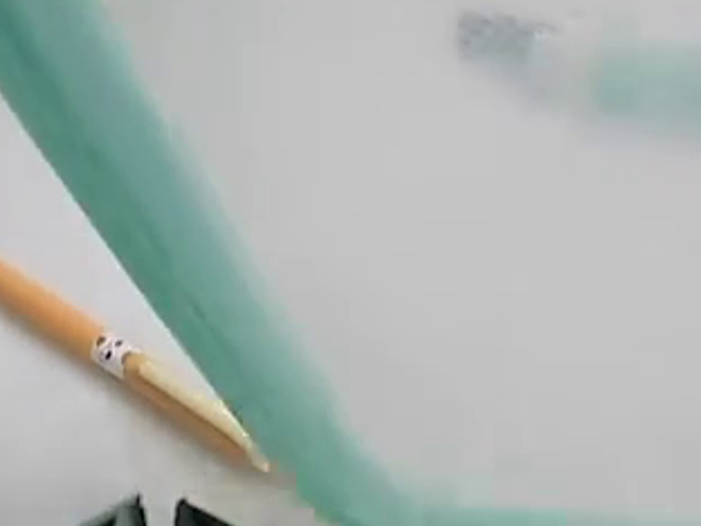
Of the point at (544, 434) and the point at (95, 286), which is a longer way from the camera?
point at (95, 286)

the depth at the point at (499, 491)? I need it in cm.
26.1

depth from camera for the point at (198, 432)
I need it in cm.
28.0

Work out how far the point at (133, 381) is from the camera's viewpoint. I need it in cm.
28.8

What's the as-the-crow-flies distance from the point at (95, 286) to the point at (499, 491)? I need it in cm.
13.8

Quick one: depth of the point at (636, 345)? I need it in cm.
28.8

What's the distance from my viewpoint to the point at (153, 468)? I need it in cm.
27.4

